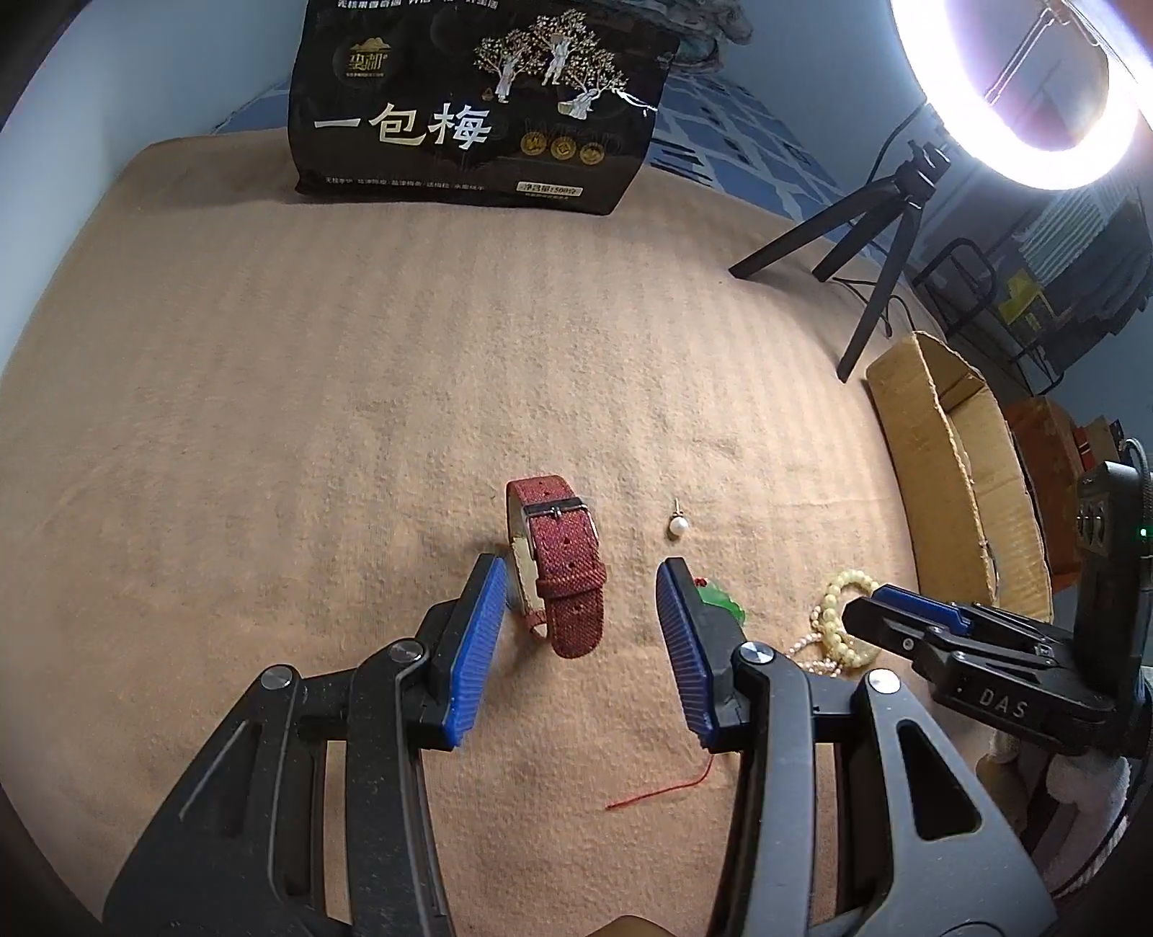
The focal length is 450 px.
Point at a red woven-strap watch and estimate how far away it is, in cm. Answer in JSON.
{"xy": [550, 522], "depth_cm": 13.0}
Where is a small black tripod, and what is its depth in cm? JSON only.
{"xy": [902, 193], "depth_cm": 21.2}
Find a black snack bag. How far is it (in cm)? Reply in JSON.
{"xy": [478, 102], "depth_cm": 20.3}
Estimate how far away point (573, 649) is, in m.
0.129
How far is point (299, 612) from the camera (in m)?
0.135
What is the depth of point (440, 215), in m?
0.248
